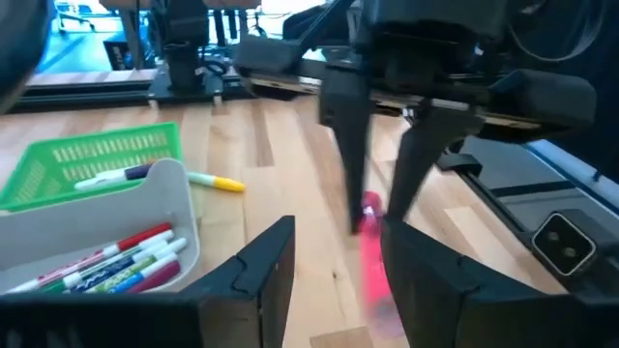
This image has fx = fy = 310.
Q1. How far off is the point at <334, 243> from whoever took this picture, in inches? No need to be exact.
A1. It's roughly 12 in from the lens.

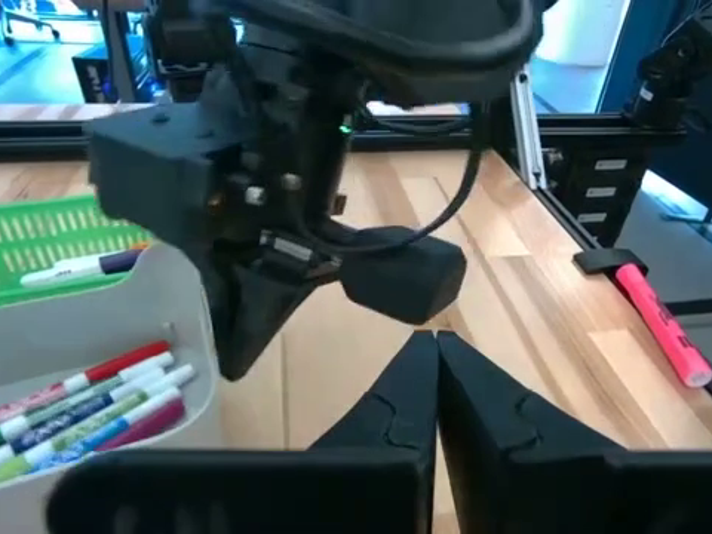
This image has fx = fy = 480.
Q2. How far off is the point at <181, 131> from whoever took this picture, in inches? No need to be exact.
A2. It's roughly 7 in from the lens.

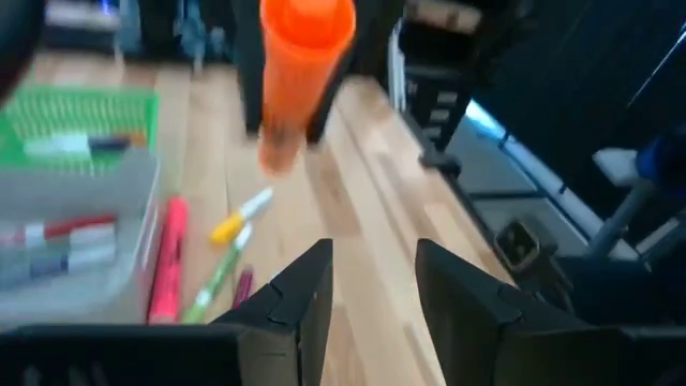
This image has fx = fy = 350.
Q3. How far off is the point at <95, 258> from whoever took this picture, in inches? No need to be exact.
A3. It's roughly 11 in from the lens.

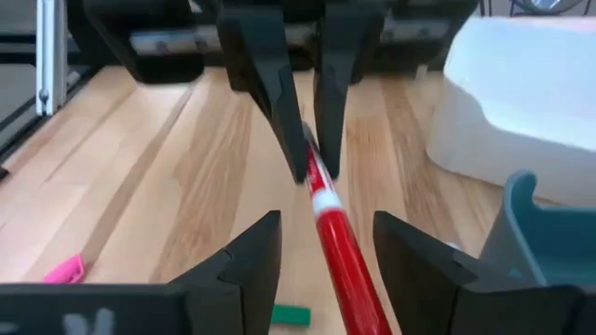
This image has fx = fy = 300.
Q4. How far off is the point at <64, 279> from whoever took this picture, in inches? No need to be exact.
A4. It's roughly 8 in from the lens.

